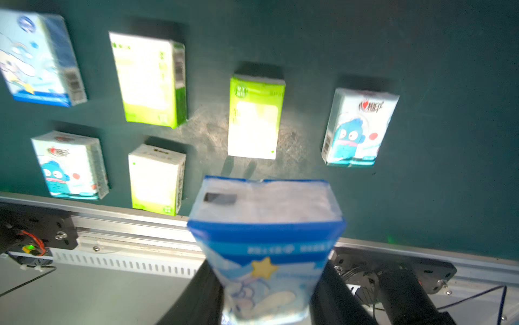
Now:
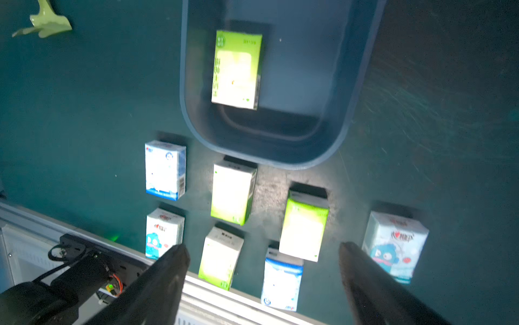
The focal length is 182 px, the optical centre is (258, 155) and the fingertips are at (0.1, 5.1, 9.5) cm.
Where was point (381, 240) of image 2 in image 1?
[347, 116]
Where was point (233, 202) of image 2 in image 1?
[153, 93]
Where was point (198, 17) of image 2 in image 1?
out of view
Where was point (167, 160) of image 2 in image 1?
[24, 31]
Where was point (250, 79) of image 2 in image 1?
out of view
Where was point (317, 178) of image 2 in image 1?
[270, 53]
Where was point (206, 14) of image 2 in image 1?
out of view
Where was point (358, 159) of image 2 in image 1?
[321, 11]
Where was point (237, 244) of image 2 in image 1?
[176, 159]
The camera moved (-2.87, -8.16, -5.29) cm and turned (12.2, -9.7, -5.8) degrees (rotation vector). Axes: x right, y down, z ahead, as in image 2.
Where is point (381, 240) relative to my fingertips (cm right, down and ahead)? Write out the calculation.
Match in image 1: (347, 116)
Lens distortion: small, but non-square pixels can throw off triangulation
Depth ≈ 21.4 cm
Right of the camera ≈ 14.4 cm
Down from the camera ≈ 9.3 cm
From the fingertips = (right, down, depth) - fingertips = (14.4, 9.3, 21.4) - (0.1, 5.1, 9.5) = (14.3, 4.2, 11.9) cm
Between the fingers? no
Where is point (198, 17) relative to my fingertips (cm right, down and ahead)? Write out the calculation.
Match in image 1: out of view, so can't triangulate
Depth ≈ 18.0 cm
Right of the camera ≈ -6.0 cm
Down from the camera ≈ -12.6 cm
From the fingertips = (right, down, depth) - fingertips = (-6.0, -12.6, 18.0) - (0.1, 5.1, 9.5) = (-6.1, -17.7, 8.5) cm
Between the fingers? no
